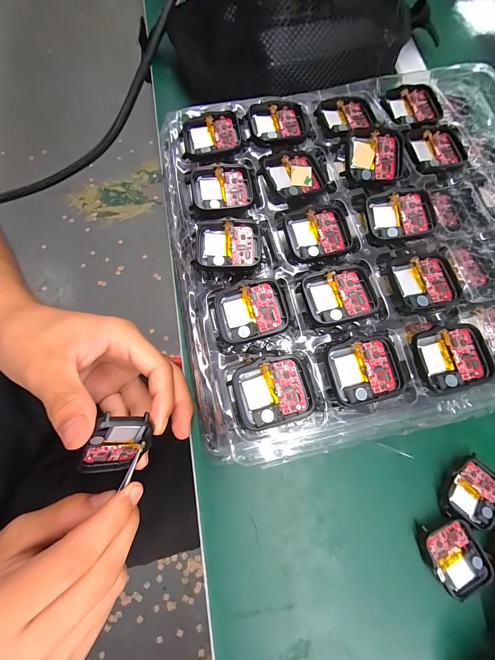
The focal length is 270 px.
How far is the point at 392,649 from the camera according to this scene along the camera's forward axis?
185mm

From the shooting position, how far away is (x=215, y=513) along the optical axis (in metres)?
0.21

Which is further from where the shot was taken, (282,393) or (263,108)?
(263,108)

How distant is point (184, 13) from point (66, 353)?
365 millimetres

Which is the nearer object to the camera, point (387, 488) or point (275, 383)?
point (275, 383)

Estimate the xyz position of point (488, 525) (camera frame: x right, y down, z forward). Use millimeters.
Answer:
(176, 143, 200)

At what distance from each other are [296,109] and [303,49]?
0.11m

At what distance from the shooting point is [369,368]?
164 millimetres

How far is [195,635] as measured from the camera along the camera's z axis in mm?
753

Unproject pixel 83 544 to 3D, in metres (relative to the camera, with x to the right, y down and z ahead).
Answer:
(-0.086, 0.113, 0.144)

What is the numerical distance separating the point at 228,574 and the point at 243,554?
16 mm

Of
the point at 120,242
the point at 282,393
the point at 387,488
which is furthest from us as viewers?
the point at 120,242

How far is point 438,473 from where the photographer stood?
21.8 centimetres

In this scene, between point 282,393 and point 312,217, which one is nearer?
point 282,393

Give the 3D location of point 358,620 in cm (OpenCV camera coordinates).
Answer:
(7.7, 20.1, 18.8)

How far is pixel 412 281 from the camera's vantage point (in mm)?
179

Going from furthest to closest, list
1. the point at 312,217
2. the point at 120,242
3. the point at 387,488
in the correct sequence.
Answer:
1. the point at 120,242
2. the point at 387,488
3. the point at 312,217

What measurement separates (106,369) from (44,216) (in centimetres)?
113.3

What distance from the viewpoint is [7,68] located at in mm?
1221

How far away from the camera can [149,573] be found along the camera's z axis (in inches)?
30.84

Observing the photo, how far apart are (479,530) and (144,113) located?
1.42 metres

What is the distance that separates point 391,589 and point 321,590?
50mm

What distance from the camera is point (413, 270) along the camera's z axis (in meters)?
0.18
